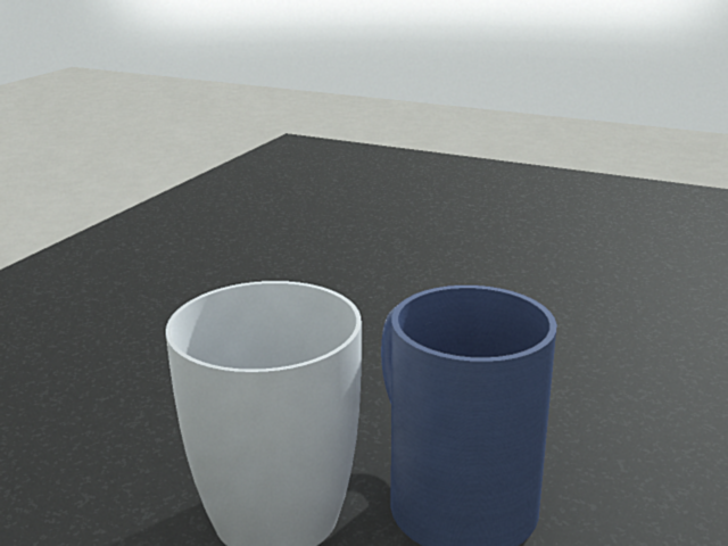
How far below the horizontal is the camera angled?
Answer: 24 deg
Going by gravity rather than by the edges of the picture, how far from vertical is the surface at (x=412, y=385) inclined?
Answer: 0 deg
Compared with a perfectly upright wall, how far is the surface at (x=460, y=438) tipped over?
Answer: 0 deg
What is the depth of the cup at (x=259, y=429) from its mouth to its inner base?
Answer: 10.7 centimetres
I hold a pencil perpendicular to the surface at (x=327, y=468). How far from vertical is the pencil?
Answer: 84 deg
